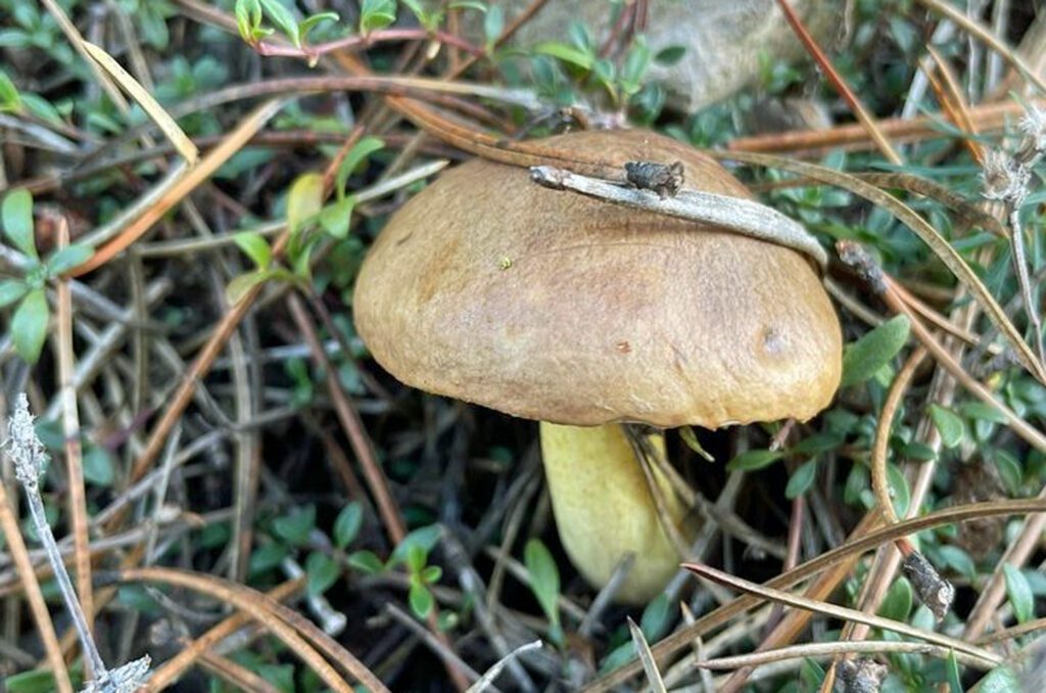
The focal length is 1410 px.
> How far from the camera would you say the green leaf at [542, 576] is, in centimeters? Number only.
20.0
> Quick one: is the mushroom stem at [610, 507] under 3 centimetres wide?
yes
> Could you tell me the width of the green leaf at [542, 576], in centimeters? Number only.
0.4
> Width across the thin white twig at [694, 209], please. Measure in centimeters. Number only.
0.3
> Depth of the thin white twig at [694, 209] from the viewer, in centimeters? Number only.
16.9
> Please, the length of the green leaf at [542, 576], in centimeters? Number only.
1.2
